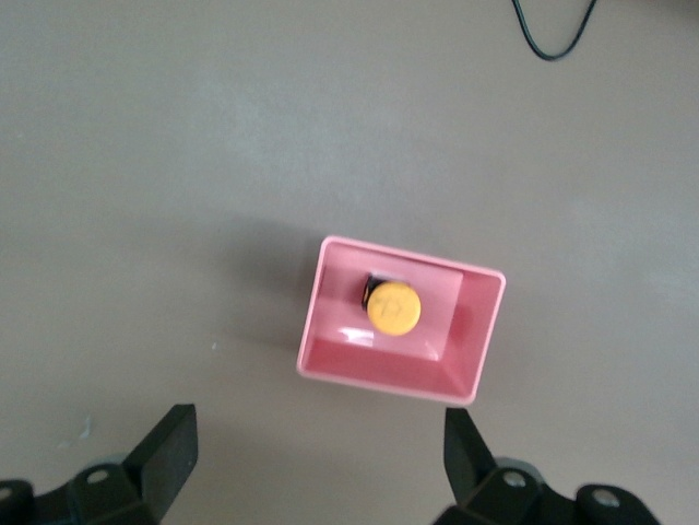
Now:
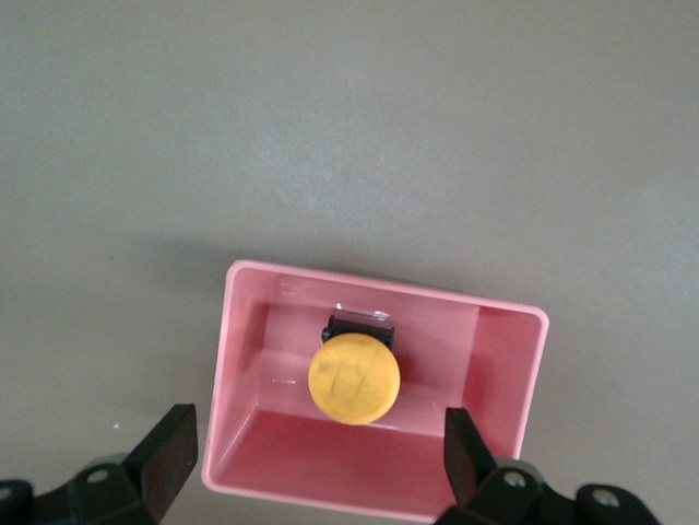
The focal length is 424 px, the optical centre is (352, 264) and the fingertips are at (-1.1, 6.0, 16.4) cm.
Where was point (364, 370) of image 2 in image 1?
[401, 302]
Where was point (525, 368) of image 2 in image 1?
[489, 312]
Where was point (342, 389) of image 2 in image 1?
[388, 314]
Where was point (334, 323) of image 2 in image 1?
[373, 279]
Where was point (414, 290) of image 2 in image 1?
[430, 258]
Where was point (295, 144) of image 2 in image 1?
[349, 161]
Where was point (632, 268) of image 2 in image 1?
[561, 254]
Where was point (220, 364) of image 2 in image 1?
[313, 297]
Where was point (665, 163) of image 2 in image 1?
[586, 188]
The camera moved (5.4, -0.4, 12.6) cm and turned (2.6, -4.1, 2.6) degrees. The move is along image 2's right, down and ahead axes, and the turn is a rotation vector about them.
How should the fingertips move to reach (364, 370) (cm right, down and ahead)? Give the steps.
Same point in image 1: (401, 302)
Lens distortion: small
Without the rotation = (401, 302) rotated by (-2.6, 4.1, -2.6) degrees = (435, 319)
Parallax in x = 435 - 364 = 71 px
Pixels from centre = 435 - 352 = 83 px
Depth = (focal length * move right - pixels from centre * move ahead) / parallax = (424 * 5.4 - 83 * 12.6) / 71 = (2289.6 - 1045.8) / 71 = 1243.8 / 71 = 17.5 cm
Right of the camera = (x - centre x) * depth / focal length = (364 - 352) * 17.5 / 424 = 0.5 cm
Down from the camera = (y - centre y) * depth / focal length = (370 - 264) * 17.5 / 424 = 4.4 cm
From the fingertips = (right, down, depth) - fingertips = (0.5, 4.4, 17.5) - (-1.1, 6.0, 16.4) = (1.6, -1.6, 1.1) cm
Is that point where the fingertips would close? maybe
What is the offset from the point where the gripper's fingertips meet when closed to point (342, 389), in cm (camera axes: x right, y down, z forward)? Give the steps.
Same point in image 1: (388, 314)
Lens distortion: small
Without the rotation = (388, 314) rotated by (-2.6, 4.1, -2.6) degrees = (422, 332)
Parallax in x = 422 - 342 = 80 px
Pixels from centre = 422 - 352 = 70 px
Depth = (focal length * move right - pixels from centre * move ahead) / parallax = (424 * 5.4 - 70 * 12.6) / 80 = (2289.6 - 882) / 80 = 1407.6 / 80 = 17.6 cm
Right of the camera = (x - centre x) * depth / focal length = (342 - 352) * 17.6 / 424 = -0.4 cm
Down from the camera = (y - centre y) * depth / focal length = (389 - 264) * 17.6 / 424 = 5.2 cm
From the fingertips = (right, down, depth) - fingertips = (-0.4, 5.2, 17.6) - (-1.1, 6.0, 16.4) = (0.7, -0.8, 1.2) cm
Is that point where the fingertips would close? maybe
